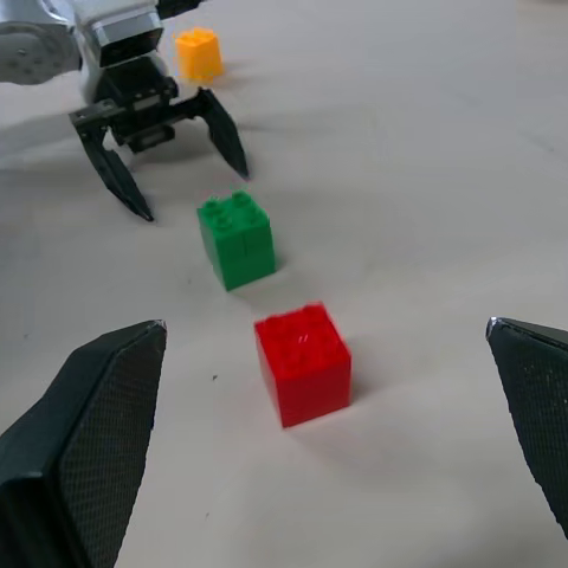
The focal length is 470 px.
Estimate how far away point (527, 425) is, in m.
0.09
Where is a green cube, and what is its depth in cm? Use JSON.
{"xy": [234, 225], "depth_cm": 23.5}
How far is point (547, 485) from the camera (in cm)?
7.9
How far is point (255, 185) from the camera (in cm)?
32.5
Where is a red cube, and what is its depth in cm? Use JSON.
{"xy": [305, 360], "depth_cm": 17.3}
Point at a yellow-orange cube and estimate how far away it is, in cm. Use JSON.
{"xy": [198, 47], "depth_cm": 44.3}
